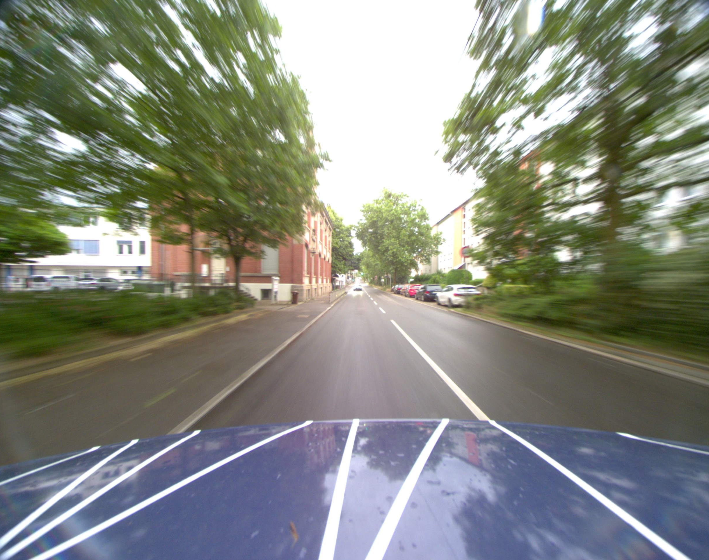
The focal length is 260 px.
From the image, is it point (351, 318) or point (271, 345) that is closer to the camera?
point (271, 345)

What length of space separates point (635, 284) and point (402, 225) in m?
41.7

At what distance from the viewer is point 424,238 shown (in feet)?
158

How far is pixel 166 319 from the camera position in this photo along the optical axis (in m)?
8.17

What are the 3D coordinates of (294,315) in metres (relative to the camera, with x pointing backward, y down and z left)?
(-14.06, 1.86, 3.21)

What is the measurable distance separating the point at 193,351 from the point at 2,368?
2.84 meters

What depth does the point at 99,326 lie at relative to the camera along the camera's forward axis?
21.1ft

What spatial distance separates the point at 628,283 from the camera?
509cm

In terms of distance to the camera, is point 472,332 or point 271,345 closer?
point 271,345

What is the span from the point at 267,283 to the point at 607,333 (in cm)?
1970

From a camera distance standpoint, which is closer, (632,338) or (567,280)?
(632,338)

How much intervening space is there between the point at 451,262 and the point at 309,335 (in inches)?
1795

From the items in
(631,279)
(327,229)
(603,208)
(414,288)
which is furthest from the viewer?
(327,229)

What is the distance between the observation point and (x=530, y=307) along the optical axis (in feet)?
27.7

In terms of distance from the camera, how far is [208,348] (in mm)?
6910

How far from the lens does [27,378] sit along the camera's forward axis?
4195 millimetres

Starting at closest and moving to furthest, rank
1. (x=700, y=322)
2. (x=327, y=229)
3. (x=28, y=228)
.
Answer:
(x=700, y=322) → (x=28, y=228) → (x=327, y=229)

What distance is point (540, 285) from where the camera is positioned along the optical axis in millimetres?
9457

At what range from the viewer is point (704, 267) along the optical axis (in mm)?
4079

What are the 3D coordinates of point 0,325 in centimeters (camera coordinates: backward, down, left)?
(-456, 79, 606)

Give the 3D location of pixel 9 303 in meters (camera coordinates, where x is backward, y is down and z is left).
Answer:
(-5.28, 0.47, 6.83)

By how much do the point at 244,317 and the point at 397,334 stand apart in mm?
7135

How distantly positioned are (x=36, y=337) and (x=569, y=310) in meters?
11.6
